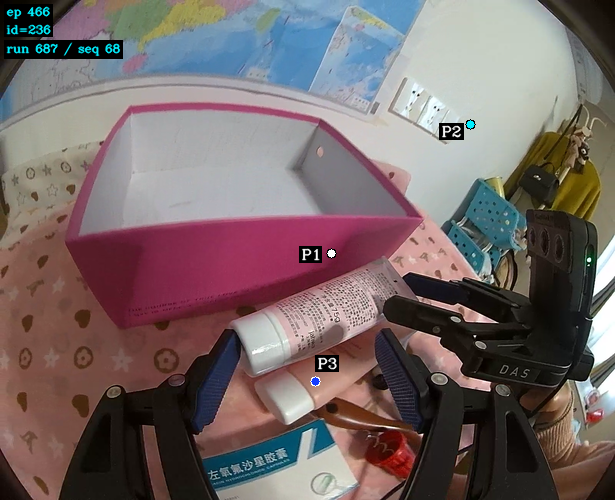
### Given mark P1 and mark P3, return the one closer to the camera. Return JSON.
{"estimate": "mark P3"}

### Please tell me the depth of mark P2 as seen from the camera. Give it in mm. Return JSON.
{"estimate_mm": 453}

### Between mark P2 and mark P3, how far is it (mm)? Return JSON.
{"estimate_mm": 730}

